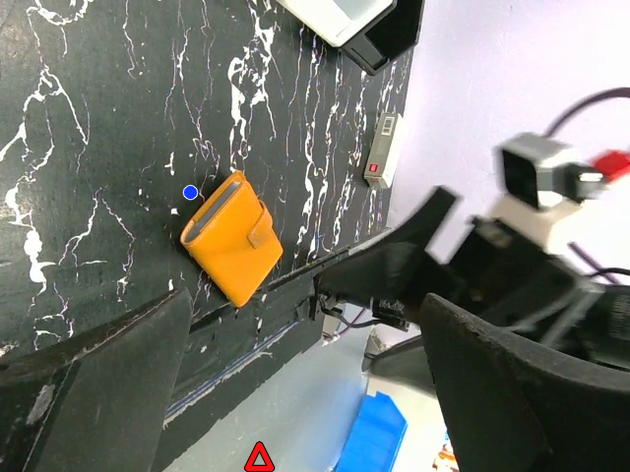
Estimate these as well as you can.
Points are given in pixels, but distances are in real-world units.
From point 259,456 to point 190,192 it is 387 millimetres.
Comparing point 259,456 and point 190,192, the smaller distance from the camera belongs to point 190,192.
